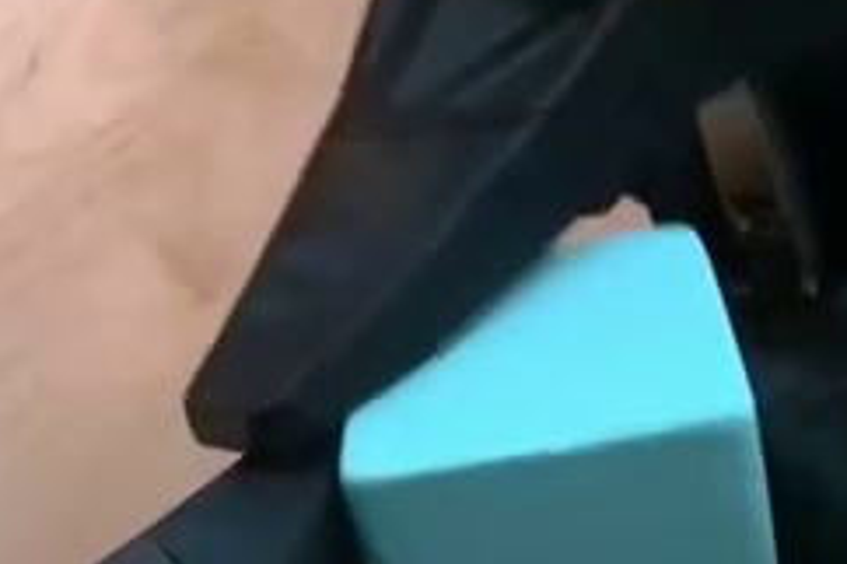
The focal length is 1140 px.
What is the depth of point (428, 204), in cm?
10.0
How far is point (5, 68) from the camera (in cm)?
27.0
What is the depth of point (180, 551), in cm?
7.3
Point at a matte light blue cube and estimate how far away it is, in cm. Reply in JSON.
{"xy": [558, 502], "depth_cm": 8.5}
